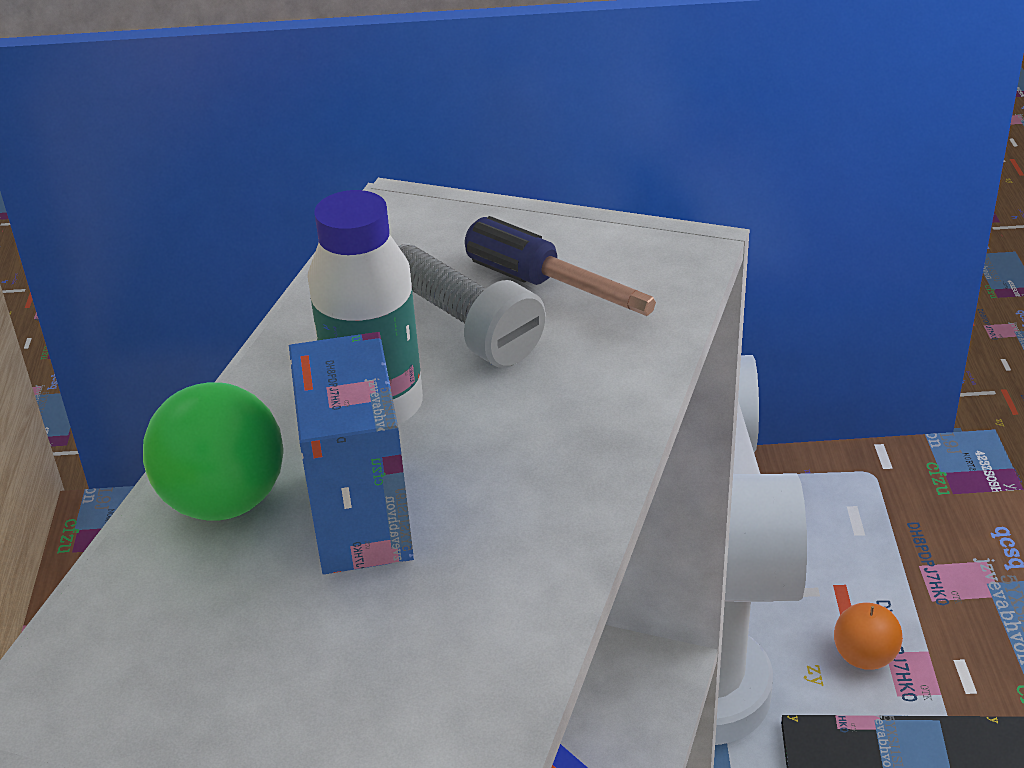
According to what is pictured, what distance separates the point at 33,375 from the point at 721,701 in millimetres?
2347

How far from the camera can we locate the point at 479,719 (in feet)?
1.758

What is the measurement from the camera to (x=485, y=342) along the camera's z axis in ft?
2.213

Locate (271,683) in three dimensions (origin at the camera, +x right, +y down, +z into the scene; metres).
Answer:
(-0.089, 0.111, 0.553)

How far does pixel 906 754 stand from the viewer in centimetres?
127.3

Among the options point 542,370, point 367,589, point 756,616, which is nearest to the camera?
point 367,589

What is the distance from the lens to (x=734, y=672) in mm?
1290

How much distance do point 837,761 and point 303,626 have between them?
81.5cm

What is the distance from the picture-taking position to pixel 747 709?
1.290m

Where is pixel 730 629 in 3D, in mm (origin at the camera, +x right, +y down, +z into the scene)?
(183, 205, 1248)

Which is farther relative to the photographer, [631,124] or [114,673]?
[631,124]

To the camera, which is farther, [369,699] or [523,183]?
[523,183]

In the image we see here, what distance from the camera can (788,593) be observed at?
3.454 feet

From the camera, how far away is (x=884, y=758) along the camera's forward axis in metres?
1.271

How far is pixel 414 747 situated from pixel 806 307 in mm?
1223

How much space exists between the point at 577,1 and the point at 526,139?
2838 mm

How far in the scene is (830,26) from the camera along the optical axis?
1.463 meters

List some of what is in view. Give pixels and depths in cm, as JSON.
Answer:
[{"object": "box", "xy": [351, 452], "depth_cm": 55.9}, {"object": "bottle", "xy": [366, 288], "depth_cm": 62.0}]
